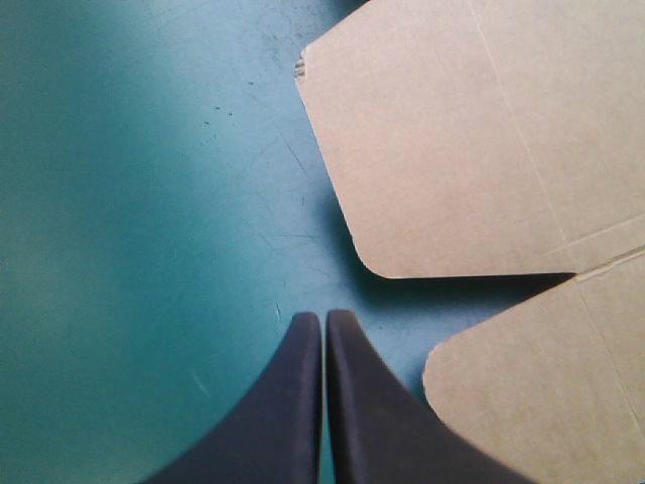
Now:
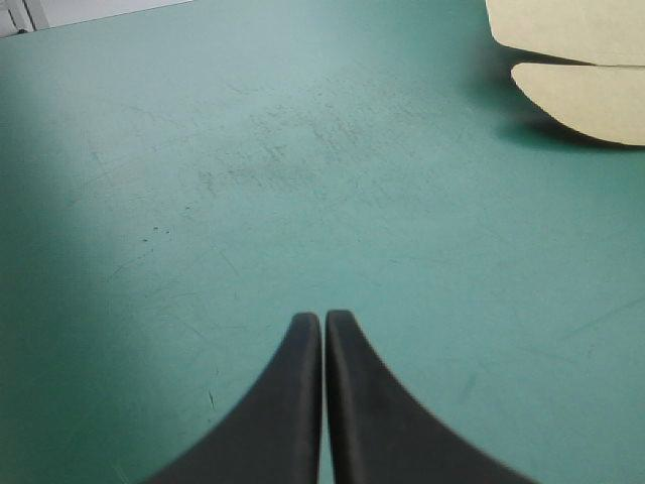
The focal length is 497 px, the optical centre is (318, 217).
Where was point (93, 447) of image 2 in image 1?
[169, 350]
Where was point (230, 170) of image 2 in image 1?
[298, 34]
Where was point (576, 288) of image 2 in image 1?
out of view
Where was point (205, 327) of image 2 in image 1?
[271, 235]
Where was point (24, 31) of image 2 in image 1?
out of view
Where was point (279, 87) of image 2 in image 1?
out of view
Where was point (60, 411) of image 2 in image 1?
[137, 312]
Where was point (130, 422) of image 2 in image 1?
[202, 330]
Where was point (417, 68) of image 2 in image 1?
out of view
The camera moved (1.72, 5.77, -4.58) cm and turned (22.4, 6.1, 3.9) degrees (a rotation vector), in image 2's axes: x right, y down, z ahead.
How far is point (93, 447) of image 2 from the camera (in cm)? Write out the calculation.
In image 1: (169, 350)
Lens distortion: small
With the camera's turn undone = (169, 350) rotated by (-22.4, -6.1, -3.9) degrees = (87, 626)
Parallax in y = 626 - 447 = 179 px
Pixels from centre = 626 - 217 = 409 px
Depth = (focal length * move down - pixels from centre * move ahead) / parallax = (497 * 5.77 - 409 * (-4.58)) / 179 = (2867.69 - (-1873.22)) / 179 = 4740.91 / 179 = 26.5 cm
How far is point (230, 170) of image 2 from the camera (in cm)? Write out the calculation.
In image 1: (298, 34)
Lens distortion: small
With the camera's turn undone = (298, 34) rotated by (-22.4, -6.1, -3.9) degrees = (241, 239)
Parallax in y = 239 - 170 = 69 px
Pixels from centre = 239 - 217 = 22 px
Depth = (focal length * move down - pixels from centre * move ahead) / parallax = (497 * 5.77 - 22 * (-4.58)) / 69 = (2867.69 - (-100.76)) / 69 = 2968.45 / 69 = 43.0 cm
